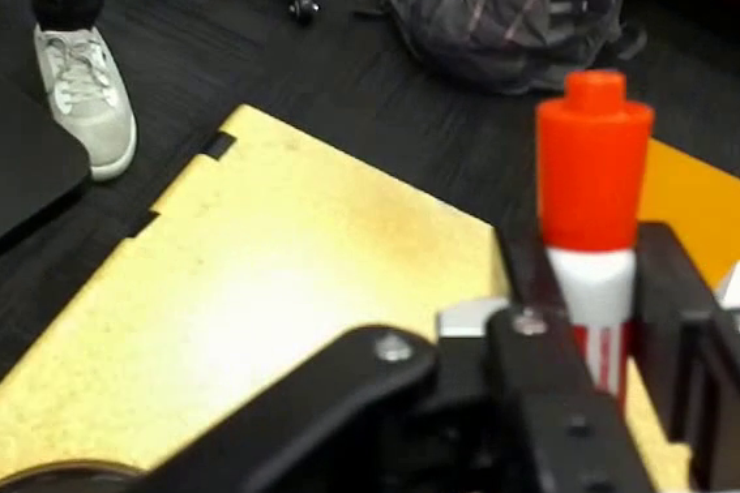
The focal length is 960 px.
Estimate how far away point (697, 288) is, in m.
0.141
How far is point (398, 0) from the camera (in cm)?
149.2
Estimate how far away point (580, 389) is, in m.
0.106
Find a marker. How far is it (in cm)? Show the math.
Location: (594, 124)
Endpoints: (540, 227), (635, 237)
Span in the image = √((635 − 540)² + (237 − 227)²) = 96 px
True span ≈ 1.6 cm
Distance from the camera = focal length × true span / span in the image = 960 × 1.6 / 96 = 16.0 cm
